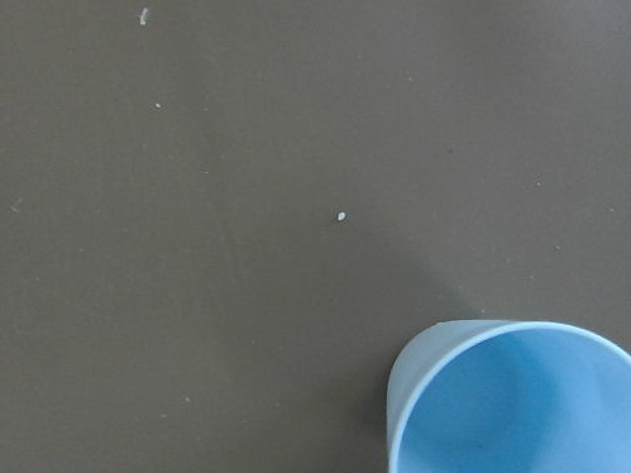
**Tell me how far into the scene the spot at pixel [229, 172] sits, measured from the camera. Use millimeters. Digits only.**
237

**Estimate the true distance between the spot at pixel [487, 210] and the spot at pixel [229, 172]. Use millimeters. Digits only.**
106

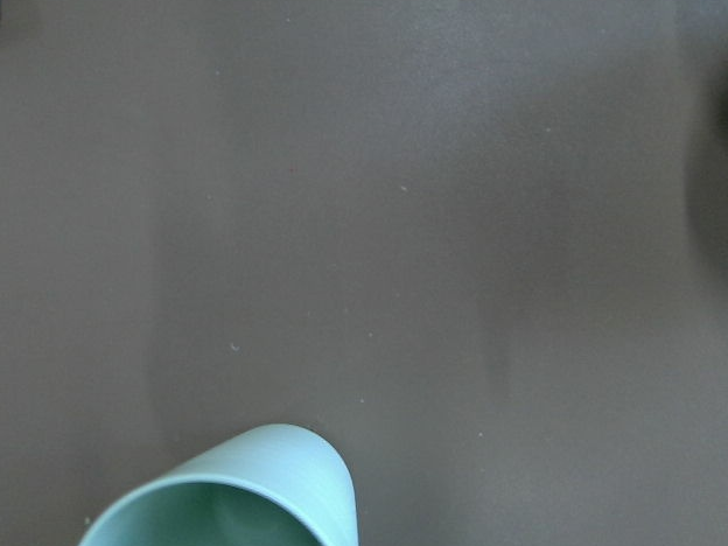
**Tell me how far into the scene the spot at pixel [502, 257] sits, measured from the camera. Use millimeters. Digits only.**
209

**Estimate the true distance between the spot at pixel [389, 173] and the spot at pixel [4, 137]. Use millimeters. Digits only.**
161

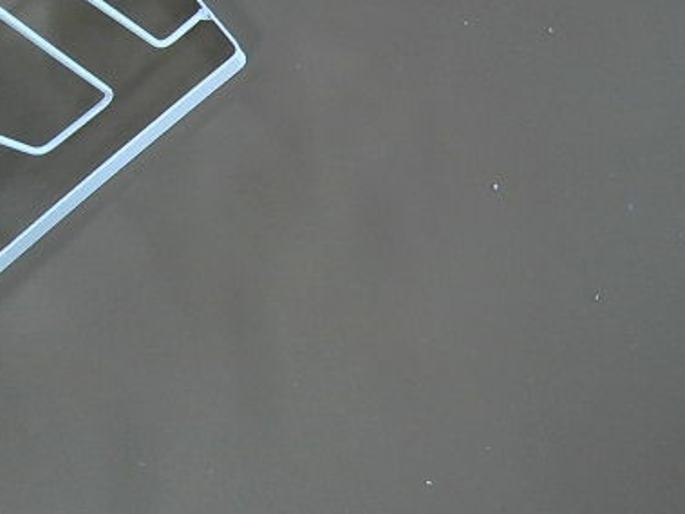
**Tell me how far into the scene the spot at pixel [60, 324] sits, measured from the camera. Use millimeters. Digits only.**
389

**Estimate the true distance between the spot at pixel [331, 218] and the spot at pixel [637, 458]. Use millimeters. Digits only.**
169

